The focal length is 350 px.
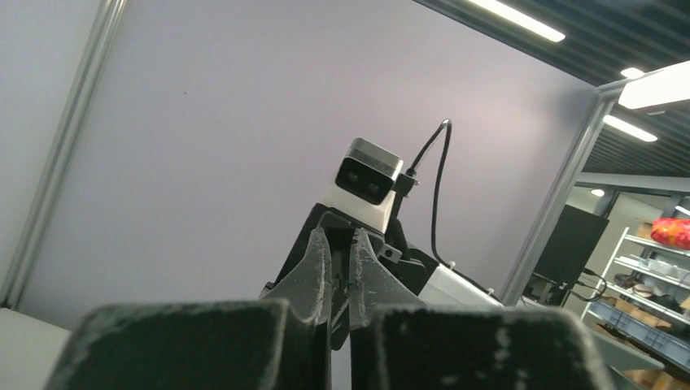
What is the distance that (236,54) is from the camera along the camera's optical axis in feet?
2.43

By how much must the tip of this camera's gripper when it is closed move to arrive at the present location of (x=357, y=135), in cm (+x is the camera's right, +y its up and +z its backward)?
(2.5, 15.2, -62.1)

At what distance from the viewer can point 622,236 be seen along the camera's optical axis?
414.1 cm

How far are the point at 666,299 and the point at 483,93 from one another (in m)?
4.01

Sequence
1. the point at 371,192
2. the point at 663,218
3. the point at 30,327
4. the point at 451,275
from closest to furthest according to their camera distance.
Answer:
the point at 371,192 → the point at 451,275 → the point at 30,327 → the point at 663,218

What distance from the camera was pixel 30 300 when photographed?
0.78 metres

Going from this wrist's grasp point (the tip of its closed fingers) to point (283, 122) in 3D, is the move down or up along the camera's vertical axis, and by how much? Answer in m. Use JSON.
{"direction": "up", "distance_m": 0.179}

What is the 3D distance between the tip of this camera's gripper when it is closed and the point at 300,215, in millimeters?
644

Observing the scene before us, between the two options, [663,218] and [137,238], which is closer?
[137,238]

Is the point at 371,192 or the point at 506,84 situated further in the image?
the point at 506,84

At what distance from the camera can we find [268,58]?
745 mm

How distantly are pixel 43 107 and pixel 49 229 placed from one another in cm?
27.3

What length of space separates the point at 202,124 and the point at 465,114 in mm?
577

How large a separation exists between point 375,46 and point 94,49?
0.58m

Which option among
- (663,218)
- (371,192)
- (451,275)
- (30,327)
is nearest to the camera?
(371,192)

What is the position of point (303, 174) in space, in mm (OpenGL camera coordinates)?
(-97, 49, -776)

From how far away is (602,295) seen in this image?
12.838 ft

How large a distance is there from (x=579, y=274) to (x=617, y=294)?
3813 millimetres

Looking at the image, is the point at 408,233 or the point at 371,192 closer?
the point at 371,192

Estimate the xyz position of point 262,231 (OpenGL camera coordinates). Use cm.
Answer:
(-19.0, -8.0, -78.7)

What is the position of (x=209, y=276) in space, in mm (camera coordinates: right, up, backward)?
(-312, -183, -792)

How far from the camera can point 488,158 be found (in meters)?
0.79

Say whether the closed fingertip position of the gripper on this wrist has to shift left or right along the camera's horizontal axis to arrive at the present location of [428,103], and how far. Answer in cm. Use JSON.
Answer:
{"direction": "right", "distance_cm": 18.1}

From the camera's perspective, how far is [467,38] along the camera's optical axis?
0.76 meters

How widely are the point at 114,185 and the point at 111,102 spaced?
0.585 ft

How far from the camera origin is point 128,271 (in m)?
0.78

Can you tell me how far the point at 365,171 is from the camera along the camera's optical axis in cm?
25.6
